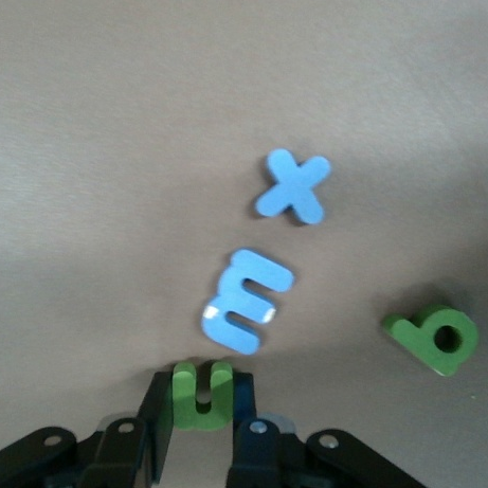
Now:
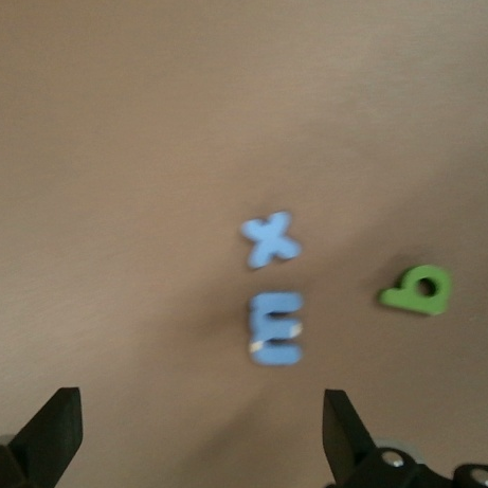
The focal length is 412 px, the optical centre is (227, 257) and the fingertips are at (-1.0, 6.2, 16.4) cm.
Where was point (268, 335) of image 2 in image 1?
[232, 305]
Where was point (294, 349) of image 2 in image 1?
[252, 338]
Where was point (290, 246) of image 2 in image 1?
[313, 208]
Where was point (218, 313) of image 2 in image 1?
[188, 250]
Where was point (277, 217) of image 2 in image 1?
[315, 165]
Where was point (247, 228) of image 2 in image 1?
[275, 160]
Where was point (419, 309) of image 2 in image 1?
[424, 360]
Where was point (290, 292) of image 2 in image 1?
[283, 266]
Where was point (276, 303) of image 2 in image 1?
[261, 271]
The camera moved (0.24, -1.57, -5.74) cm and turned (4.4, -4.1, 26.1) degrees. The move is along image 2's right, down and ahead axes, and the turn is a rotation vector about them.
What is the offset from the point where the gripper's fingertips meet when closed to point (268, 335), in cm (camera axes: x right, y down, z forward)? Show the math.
In image 1: (232, 305)
Lens distortion: small
Without the rotation = (232, 305) rotated by (-4.4, 4.1, -26.1) degrees = (289, 323)
Parallax in x = 289 - 268 = 21 px
Pixels from centre = 289 - 227 = 62 px
Depth = (focal length * move right - pixels from centre * move ahead) / parallax = (412 * 0.24 - 62 * (-5.74)) / 21 = (98.88 - (-355.88)) / 21 = 454.76 / 21 = 21.7 cm
Right of the camera = (x - centre x) * depth / focal length = (268 - 227) * 21.7 / 412 = 2.2 cm
Down from the camera = (y - centre y) * depth / focal length = (335 - 257) * 21.7 / 412 = 4.1 cm
Offset = (right, down, depth) - fingertips = (2.2, 4.1, 21.7) - (-1.0, 6.2, 16.4) = (3.2, -2.1, 5.3) cm
Between the fingers? no
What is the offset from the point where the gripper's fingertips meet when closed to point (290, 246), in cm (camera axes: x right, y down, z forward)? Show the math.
In image 1: (313, 208)
Lens distortion: small
Without the rotation = (313, 208) rotated by (-4.4, 4.1, -26.1) degrees = (319, 199)
Parallax in y = 199 - 246 = -47 px
Pixels from centre = 199 - 257 = -58 px
Depth = (focal length * move down - pixels from centre * move ahead) / parallax = (412 * (-1.57) - (-58) * (-5.74)) / (-47) = (-646.84 - 332.92) / (-47) = -979.76 / (-47) = 20.8 cm
Right of the camera = (x - centre x) * depth / focal length = (290 - 227) * 20.8 / 412 = 3.2 cm
Down from the camera = (y - centre y) * depth / focal length = (246 - 257) * 20.8 / 412 = -0.6 cm
Offset = (right, down, depth) - fingertips = (3.2, -0.6, 20.8) - (-1.0, 6.2, 16.4) = (4.2, -6.8, 4.4) cm
Between the fingers? no
